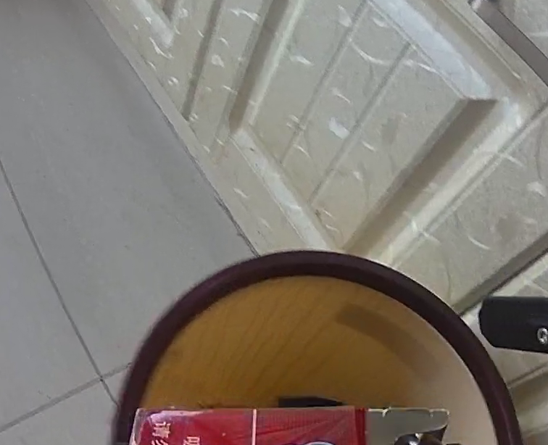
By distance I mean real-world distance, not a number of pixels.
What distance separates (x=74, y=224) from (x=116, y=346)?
0.509 feet

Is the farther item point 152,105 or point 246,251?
point 152,105

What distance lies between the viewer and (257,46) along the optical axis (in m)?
0.462

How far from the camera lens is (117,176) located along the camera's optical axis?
0.639 meters

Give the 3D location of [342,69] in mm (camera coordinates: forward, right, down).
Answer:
(389, 49, -114)

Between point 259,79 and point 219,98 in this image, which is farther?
point 219,98

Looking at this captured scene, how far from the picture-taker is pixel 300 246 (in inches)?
20.22

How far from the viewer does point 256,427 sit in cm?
12.3

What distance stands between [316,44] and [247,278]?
0.200 meters

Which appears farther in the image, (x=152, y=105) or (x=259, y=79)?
(x=152, y=105)

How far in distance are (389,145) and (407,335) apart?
134 mm

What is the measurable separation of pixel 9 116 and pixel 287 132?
40.4cm

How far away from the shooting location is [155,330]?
273 millimetres

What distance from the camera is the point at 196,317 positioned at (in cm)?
29.7

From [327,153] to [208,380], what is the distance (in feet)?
0.659

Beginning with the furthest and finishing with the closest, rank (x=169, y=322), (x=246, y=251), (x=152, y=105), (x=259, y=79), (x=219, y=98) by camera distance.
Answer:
(x=152, y=105)
(x=246, y=251)
(x=219, y=98)
(x=259, y=79)
(x=169, y=322)

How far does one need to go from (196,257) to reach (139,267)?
66 mm

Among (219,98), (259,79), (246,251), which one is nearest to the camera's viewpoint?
(259,79)

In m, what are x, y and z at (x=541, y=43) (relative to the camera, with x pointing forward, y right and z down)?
(0.255, 0.140, -0.102)

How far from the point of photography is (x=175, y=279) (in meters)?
0.585

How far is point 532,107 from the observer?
27.4 cm

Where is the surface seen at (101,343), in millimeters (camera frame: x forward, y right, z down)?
(519, -176, 118)

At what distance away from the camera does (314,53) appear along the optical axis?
0.407m
